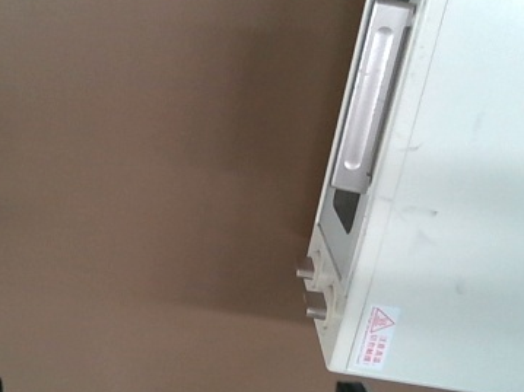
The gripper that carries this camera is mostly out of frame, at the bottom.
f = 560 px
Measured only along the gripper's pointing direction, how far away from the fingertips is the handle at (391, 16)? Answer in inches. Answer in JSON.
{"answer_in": 9.2}
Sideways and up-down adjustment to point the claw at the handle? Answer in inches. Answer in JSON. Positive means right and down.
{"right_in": 4.9, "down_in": -5.4}
